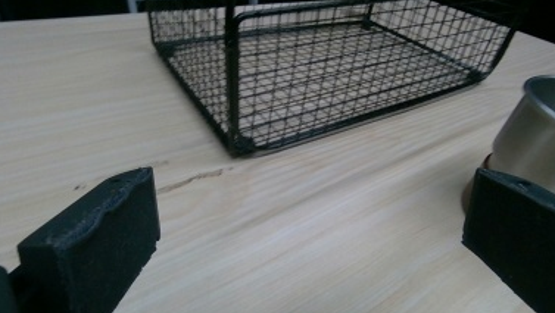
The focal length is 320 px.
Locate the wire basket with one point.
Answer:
(324, 62)

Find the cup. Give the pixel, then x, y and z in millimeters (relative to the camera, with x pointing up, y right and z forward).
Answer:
(552, 135), at (9, 126, 143)

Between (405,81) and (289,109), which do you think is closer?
(289,109)

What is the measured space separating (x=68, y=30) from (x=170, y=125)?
9.85 inches

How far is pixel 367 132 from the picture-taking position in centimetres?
26.9

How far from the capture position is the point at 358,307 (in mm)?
153

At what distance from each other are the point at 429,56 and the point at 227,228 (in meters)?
0.36

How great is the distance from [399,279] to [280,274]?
0.206 feet

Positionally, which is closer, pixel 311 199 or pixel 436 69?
pixel 311 199

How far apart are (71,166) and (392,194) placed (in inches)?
8.42

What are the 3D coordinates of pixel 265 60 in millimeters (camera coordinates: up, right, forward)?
(106, -13, 356)

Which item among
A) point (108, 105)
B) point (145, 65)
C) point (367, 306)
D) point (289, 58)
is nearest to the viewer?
point (367, 306)

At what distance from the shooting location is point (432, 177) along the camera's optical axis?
0.23 metres

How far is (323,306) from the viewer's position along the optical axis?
0.15m

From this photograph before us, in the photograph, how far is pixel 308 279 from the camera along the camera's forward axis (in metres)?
0.16

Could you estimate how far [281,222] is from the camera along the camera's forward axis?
7.45 inches

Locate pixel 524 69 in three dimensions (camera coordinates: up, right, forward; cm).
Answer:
(11.5, 32.7, 41.4)

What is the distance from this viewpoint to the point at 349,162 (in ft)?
0.78

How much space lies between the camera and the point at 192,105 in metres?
0.28
